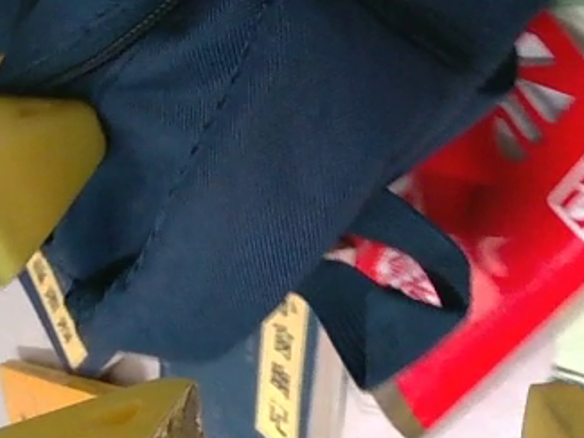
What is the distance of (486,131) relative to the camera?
0.20m

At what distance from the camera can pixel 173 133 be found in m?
0.16

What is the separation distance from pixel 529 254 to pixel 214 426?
21.9cm

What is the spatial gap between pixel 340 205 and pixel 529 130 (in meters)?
0.07

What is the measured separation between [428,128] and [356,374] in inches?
3.56

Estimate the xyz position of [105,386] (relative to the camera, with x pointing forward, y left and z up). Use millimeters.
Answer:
(449, 113, -101)

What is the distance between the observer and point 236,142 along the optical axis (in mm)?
140

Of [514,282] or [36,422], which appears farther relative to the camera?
[514,282]

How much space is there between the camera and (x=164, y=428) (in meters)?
0.08

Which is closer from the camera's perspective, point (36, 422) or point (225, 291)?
point (36, 422)

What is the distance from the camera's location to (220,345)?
0.594ft

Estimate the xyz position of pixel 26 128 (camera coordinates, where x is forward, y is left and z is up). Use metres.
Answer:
(0.147, 0.054, 0.019)

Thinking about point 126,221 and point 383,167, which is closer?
point 383,167

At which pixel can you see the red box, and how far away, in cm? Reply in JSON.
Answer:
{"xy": [552, 198], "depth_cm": 18.4}

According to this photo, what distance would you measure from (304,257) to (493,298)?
0.274 feet

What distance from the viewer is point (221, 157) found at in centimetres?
14.2

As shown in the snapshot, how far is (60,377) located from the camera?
19.38 inches

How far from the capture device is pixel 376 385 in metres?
0.21
